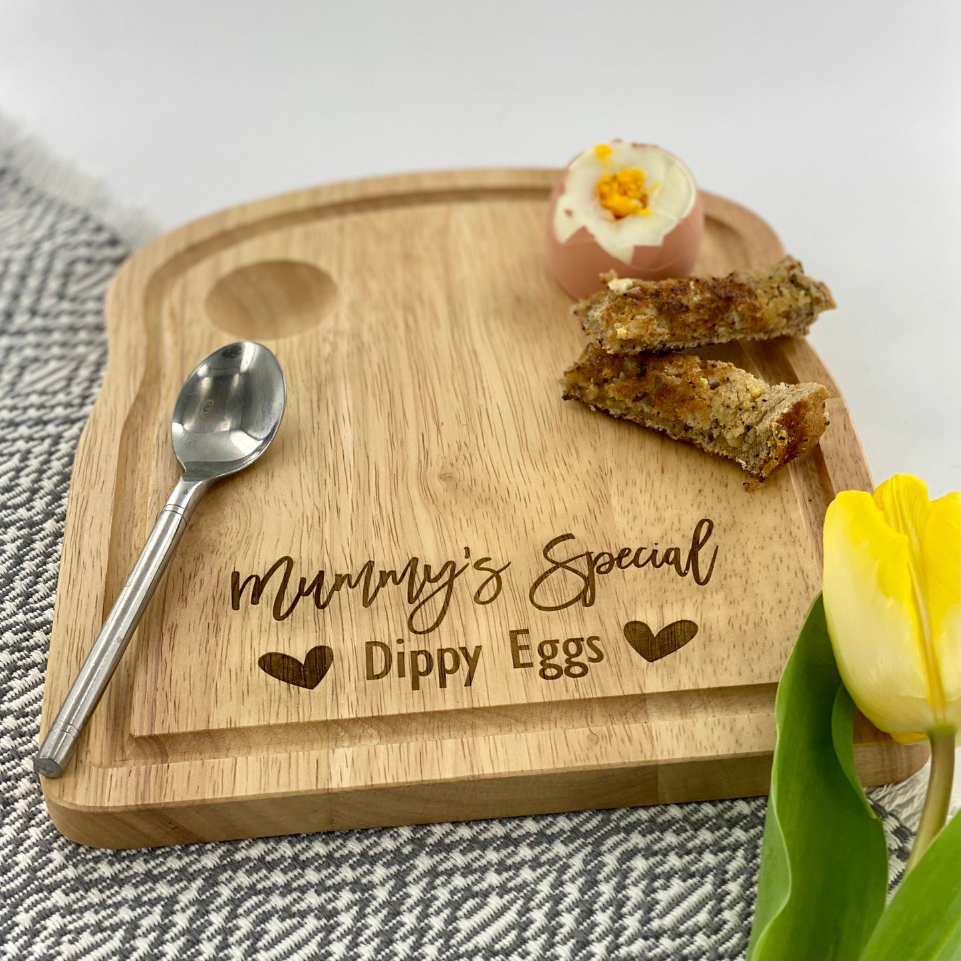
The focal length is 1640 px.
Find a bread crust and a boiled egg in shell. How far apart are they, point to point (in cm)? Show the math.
Bread crust: pixel (704, 308), depth ~ 45.3 cm
Boiled egg in shell: pixel (624, 217), depth ~ 48.2 cm
Gap in the image plane ~ 3.6 cm
Depth gap = 48.2 - 45.3 = 2.9 cm
Distance = sqrt(gap in the image plane**2 + depth gap**2) = sqrt(3.6**2 + 2.9**2) = 4.6 cm
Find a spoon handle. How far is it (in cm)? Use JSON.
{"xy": [118, 628], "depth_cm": 40.0}
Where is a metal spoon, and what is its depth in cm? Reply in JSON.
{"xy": [207, 455], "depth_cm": 44.8}
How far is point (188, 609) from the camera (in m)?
0.416
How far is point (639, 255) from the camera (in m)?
0.479
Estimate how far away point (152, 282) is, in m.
0.518
